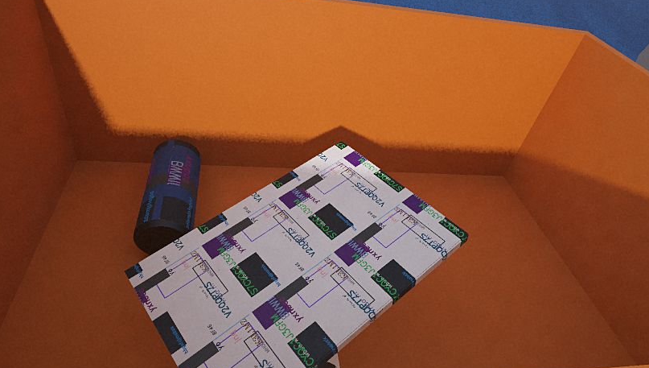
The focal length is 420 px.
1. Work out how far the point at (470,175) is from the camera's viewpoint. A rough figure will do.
Depth: 0.62 metres.
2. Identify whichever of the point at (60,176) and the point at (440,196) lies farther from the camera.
the point at (440,196)
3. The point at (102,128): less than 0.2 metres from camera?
Nope.
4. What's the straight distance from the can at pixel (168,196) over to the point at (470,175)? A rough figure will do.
Close to 0.42 metres.
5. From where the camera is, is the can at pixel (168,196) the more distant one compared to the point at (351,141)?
Nope.
